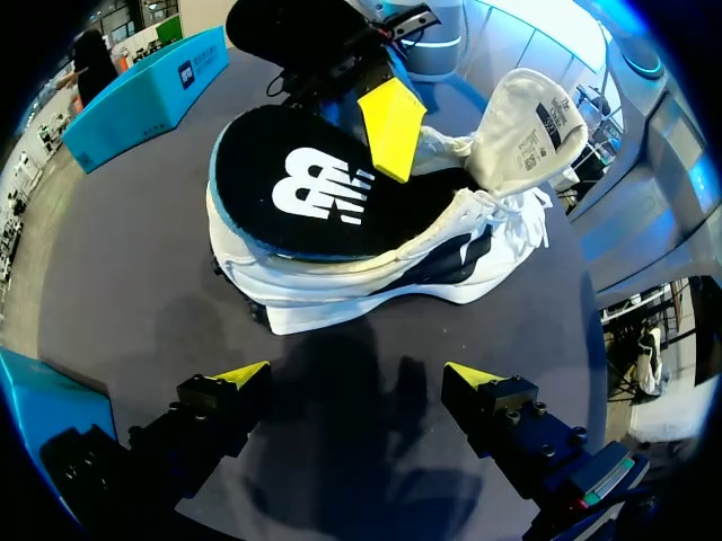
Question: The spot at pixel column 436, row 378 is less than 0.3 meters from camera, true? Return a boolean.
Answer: true

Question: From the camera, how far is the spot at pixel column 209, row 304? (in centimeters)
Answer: 17.1 centimeters

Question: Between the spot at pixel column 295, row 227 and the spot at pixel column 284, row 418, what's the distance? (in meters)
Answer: 0.147 meters

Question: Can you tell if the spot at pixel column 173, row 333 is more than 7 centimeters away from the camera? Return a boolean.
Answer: true

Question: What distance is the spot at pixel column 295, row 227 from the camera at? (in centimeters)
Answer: 7.3 centimeters

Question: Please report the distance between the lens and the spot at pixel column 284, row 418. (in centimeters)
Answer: 14.8 centimeters

